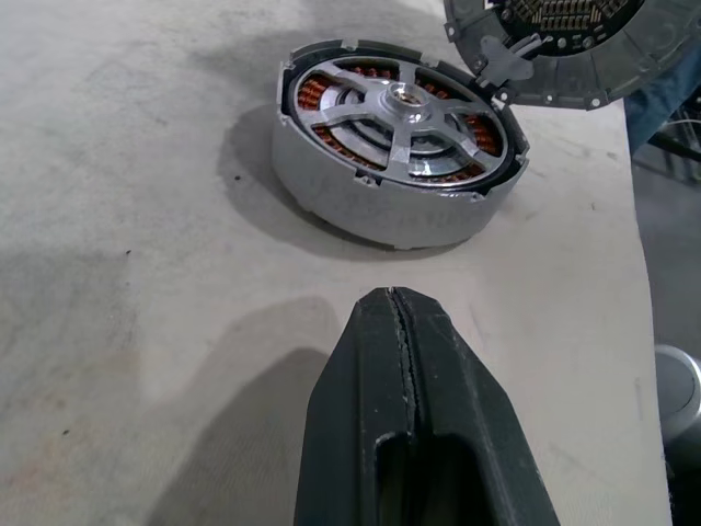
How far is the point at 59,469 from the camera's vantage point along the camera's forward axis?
83mm

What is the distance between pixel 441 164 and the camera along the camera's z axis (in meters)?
0.14

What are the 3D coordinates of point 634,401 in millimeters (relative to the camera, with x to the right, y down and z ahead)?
(80, 40, 122)

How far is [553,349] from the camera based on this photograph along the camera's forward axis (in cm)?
12.9

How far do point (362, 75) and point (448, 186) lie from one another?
0.06 m

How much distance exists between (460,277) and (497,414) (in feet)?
0.27

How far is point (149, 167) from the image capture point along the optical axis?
0.14m

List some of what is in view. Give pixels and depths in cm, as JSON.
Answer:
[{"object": "rotor", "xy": [403, 109], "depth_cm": 15.1}]

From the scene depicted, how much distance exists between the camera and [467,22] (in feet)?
0.54

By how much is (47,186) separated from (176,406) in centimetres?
8.1

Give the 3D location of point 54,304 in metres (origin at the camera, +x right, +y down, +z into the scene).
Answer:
(-0.074, 0.010, 0.105)

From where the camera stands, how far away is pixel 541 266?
156 mm

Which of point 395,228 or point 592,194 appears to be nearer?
point 395,228

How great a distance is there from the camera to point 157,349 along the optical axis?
0.10m

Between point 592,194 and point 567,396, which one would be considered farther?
point 592,194

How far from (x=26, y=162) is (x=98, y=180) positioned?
21mm

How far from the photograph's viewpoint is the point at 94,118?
14.7cm

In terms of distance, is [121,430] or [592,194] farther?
[592,194]
